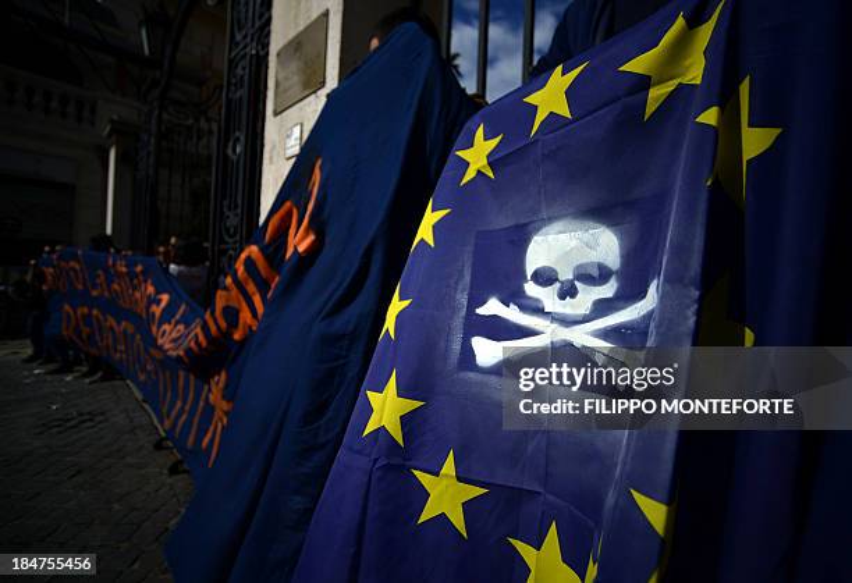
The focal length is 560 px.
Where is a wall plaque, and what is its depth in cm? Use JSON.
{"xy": [301, 64], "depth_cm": 269.7}
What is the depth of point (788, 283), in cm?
86.1
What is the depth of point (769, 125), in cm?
89.2
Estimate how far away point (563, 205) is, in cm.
110.3
